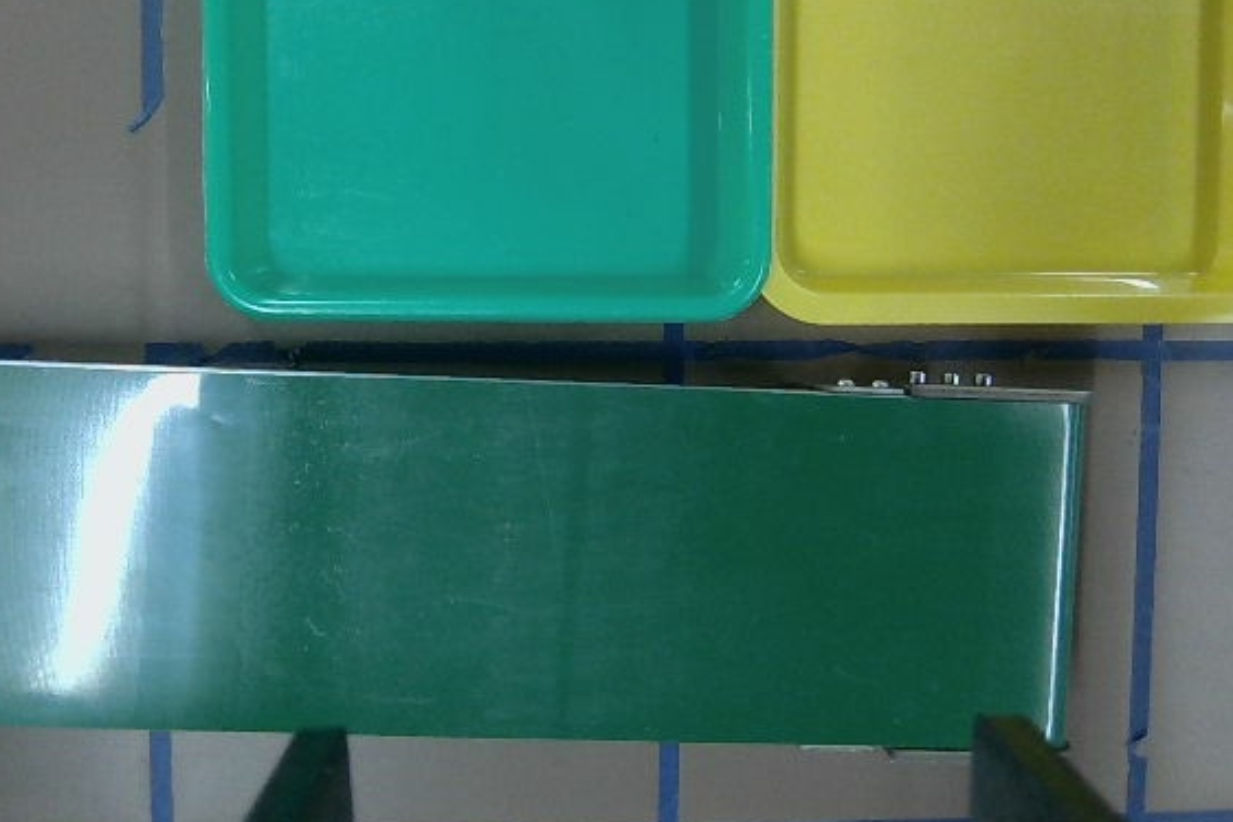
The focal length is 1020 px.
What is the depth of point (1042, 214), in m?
0.492
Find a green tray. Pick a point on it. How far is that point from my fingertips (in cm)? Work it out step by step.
Where the fingertips would meet: at (653, 744), depth ~ 16.0 cm
Green tray: at (493, 73), depth ~ 47.4 cm
Ahead = object depth - fingertip depth = 47.4 - 16.0 = 31.4 cm
Right of the fingertips ~ -5.1 cm
Down from the fingertips ~ -19.8 cm
Total distance = sqrt(ahead**2 + right**2 + down**2) = sqrt(31.4**2 + (-5.1)**2 + (-19.8)**2) = 37.5 cm
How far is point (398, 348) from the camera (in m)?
0.483
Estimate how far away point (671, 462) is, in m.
0.421
